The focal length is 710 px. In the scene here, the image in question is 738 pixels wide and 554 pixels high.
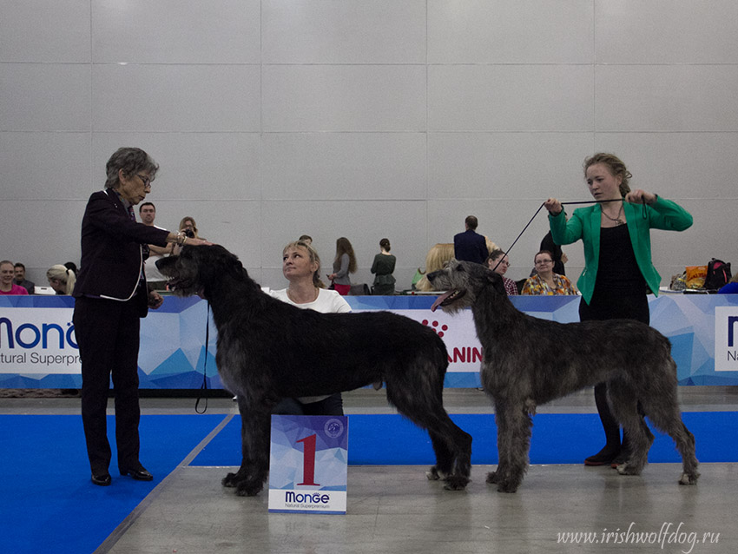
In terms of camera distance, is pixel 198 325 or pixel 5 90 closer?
pixel 198 325

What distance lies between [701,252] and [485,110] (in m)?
4.31

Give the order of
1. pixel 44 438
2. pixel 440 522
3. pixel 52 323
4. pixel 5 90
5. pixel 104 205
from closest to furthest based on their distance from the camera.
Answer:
pixel 440 522 → pixel 104 205 → pixel 44 438 → pixel 52 323 → pixel 5 90

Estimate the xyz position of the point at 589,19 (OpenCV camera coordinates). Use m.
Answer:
(3.64, -4.24, 11.70)

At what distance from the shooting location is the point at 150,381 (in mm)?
6801

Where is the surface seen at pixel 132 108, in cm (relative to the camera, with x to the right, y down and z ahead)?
(-389, -276, 1166)

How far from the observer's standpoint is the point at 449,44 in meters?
11.7

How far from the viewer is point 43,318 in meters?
6.66

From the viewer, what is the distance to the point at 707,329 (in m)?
6.69

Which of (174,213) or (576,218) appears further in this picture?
(174,213)

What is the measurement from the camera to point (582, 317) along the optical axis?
434 centimetres

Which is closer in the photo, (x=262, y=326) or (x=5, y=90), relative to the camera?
(x=262, y=326)

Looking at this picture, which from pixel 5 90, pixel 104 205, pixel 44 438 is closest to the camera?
pixel 104 205

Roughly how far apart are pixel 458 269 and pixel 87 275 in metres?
1.99

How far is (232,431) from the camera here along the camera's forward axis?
547 centimetres

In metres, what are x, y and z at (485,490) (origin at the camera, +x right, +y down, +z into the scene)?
(0.61, 1.12, 3.72)

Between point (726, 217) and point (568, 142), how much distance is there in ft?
9.65

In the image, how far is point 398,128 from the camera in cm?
1180

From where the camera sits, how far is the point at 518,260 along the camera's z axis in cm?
1174

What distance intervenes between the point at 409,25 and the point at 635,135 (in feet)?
13.7

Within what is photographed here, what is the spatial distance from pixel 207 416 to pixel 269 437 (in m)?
2.73

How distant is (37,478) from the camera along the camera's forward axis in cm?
401

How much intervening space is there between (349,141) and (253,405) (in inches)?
345
